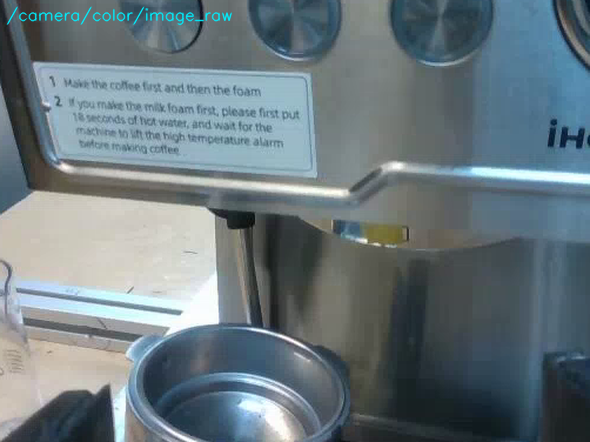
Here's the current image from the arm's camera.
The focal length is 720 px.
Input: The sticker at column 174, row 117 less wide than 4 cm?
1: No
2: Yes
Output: 2
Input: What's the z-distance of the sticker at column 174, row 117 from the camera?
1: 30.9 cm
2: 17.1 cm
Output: 2
